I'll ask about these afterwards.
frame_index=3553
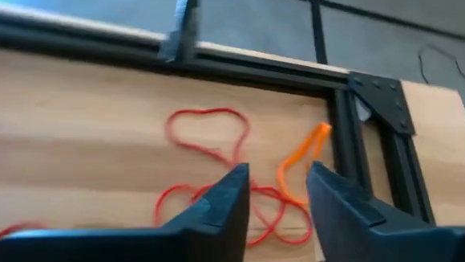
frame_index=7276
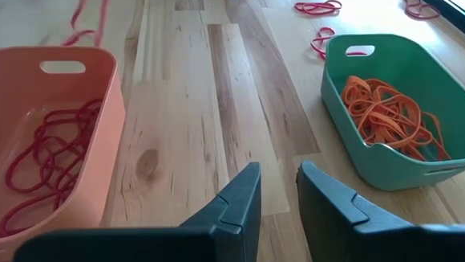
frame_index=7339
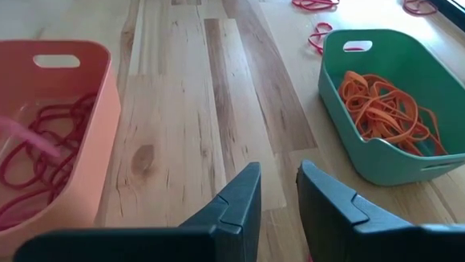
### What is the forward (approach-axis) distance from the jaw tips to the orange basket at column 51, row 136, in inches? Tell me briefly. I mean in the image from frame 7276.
Around 4.2 inches forward.

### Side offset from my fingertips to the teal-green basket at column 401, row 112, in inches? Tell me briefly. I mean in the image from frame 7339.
4.7 inches to the right, roughly.

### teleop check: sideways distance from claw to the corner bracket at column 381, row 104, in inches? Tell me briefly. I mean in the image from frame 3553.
About 4.2 inches to the right, I think.

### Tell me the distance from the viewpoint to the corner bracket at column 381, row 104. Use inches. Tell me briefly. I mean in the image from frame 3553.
Depth: 9.6 inches.

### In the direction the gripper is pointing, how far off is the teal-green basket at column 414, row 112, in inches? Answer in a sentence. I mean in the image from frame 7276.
That'd be 5.4 inches.

